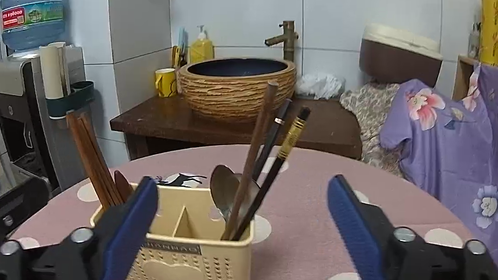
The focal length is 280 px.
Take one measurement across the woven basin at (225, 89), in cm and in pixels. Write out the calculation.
True span: about 34.1 cm
Opposite edges: (182, 89), (293, 89)
Apparent span = 293 - 182 = 111 px
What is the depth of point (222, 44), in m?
1.155
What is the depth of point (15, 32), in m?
0.665
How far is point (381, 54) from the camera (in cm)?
79.2
